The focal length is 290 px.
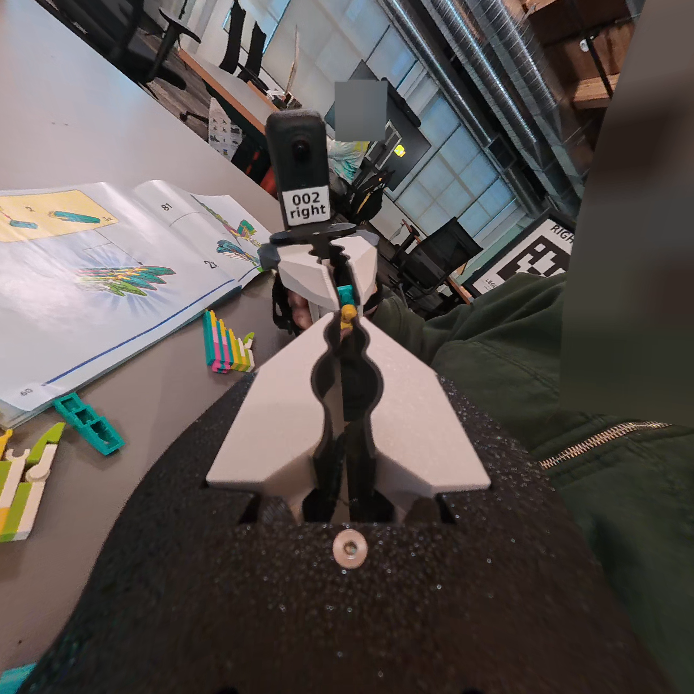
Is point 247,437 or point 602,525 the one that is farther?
point 602,525

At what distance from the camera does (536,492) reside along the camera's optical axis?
0.204 feet

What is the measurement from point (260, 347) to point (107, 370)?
11.2 cm

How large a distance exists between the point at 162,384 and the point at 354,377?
186 millimetres

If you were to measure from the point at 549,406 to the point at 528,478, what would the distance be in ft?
0.609

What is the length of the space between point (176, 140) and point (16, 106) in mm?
222

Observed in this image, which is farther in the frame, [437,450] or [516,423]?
[516,423]

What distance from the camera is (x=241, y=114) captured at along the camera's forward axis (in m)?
1.355

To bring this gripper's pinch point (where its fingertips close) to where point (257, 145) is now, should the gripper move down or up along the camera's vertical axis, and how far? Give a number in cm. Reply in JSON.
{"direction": "up", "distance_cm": 100.2}

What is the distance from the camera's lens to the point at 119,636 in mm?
41

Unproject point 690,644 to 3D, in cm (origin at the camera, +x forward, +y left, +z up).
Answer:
(11.9, -14.0, -12.1)

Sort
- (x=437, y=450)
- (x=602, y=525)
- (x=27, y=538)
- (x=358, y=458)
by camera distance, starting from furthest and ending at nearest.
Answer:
(x=358, y=458)
(x=602, y=525)
(x=27, y=538)
(x=437, y=450)

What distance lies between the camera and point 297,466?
67mm

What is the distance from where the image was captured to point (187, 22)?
4792 millimetres

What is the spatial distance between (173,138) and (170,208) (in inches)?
9.69

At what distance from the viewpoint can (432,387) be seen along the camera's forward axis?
90 millimetres

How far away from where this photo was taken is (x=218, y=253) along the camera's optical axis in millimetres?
285

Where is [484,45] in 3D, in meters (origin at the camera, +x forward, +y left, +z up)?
(3.910, -1.847, 4.050)

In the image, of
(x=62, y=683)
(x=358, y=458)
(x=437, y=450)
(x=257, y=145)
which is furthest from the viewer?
(x=257, y=145)

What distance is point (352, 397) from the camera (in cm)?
30.8

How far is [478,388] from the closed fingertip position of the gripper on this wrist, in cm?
15.6

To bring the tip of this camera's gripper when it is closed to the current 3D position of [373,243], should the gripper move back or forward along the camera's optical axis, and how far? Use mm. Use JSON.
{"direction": "forward", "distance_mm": 46}

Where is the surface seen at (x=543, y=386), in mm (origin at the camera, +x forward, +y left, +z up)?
(229, -155, -31)

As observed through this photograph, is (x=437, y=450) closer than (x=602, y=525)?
Yes

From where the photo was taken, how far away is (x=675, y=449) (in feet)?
0.564

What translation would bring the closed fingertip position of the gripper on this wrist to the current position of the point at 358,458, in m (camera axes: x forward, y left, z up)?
(0.089, -0.010, -0.107)

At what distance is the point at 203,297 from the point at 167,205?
0.119 metres
